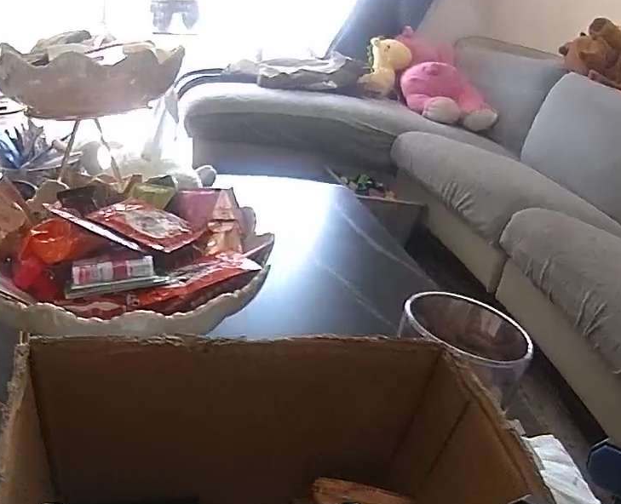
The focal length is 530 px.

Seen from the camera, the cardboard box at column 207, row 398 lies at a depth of 0.26m.
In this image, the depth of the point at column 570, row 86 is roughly 1.86m.
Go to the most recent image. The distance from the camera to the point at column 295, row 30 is 3.88m.
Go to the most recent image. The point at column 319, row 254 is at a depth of 0.73m.
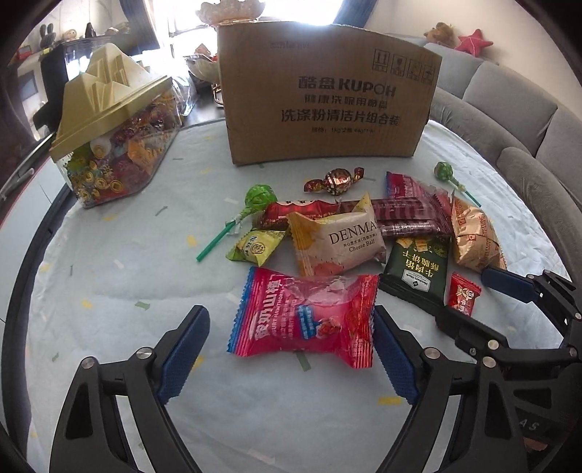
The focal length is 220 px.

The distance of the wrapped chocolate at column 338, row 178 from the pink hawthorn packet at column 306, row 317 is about 0.13m.
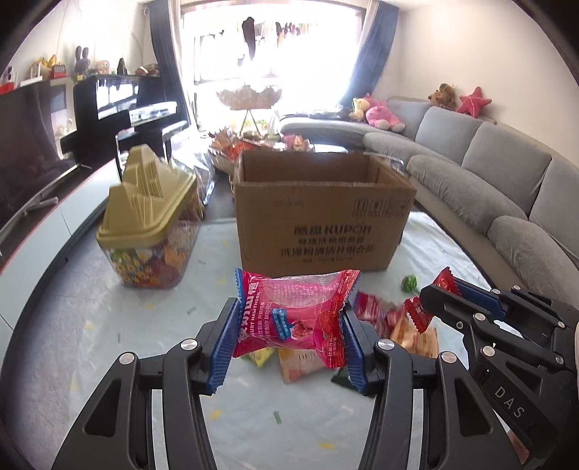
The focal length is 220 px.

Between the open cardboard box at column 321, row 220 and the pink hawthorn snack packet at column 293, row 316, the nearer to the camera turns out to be the pink hawthorn snack packet.
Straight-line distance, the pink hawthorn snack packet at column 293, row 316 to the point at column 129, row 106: 2.51m.
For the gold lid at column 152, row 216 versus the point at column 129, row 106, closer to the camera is the gold lid at column 152, row 216.
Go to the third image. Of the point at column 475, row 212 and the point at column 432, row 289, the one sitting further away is the point at column 475, row 212.
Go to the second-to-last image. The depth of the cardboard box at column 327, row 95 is 0.17m.
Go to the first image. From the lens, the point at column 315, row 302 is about 0.61m away.
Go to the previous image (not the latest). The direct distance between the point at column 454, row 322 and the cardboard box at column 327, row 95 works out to 0.21m.
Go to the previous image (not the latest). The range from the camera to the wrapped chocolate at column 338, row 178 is 0.18m.
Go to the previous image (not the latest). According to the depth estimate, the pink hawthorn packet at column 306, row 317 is 0.10m from the camera.
